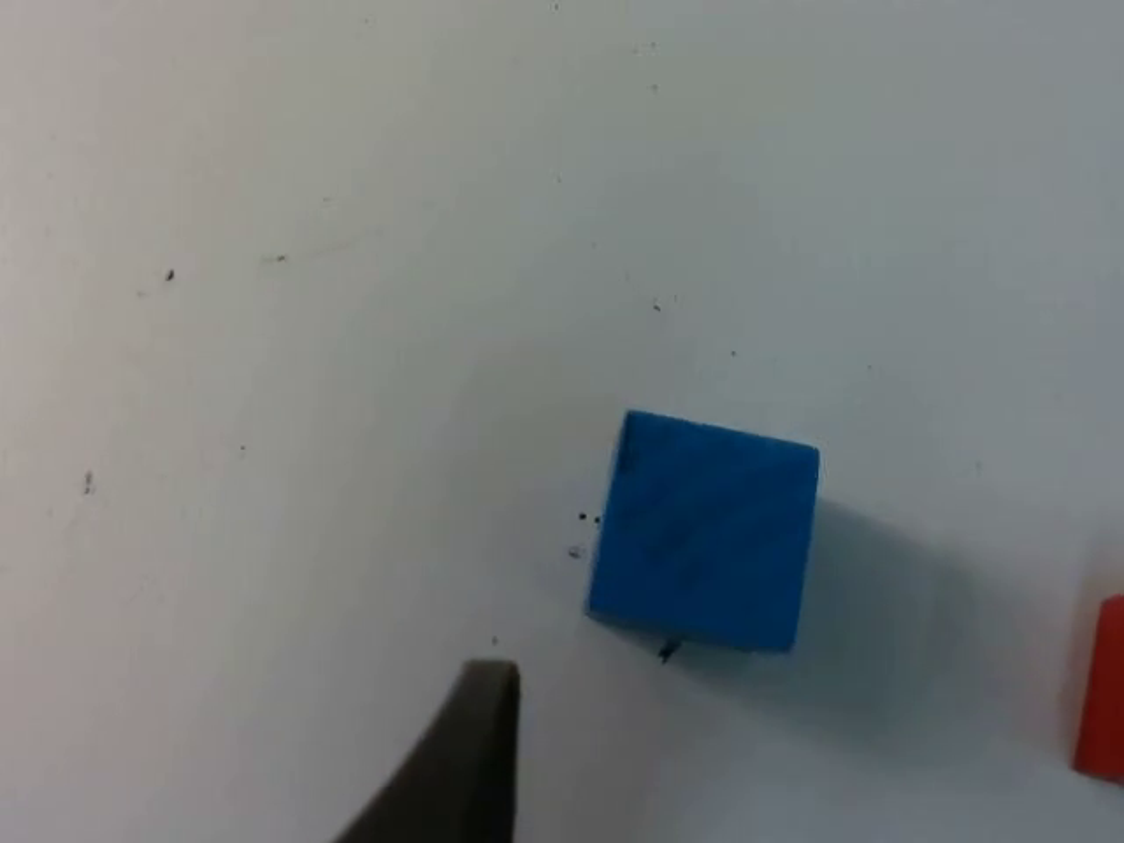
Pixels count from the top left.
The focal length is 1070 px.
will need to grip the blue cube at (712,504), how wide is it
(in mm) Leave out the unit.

49

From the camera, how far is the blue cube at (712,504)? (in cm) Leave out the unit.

25.9

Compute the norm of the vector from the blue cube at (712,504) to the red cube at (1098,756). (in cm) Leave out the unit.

12.6

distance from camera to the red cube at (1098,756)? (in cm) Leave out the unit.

28.3

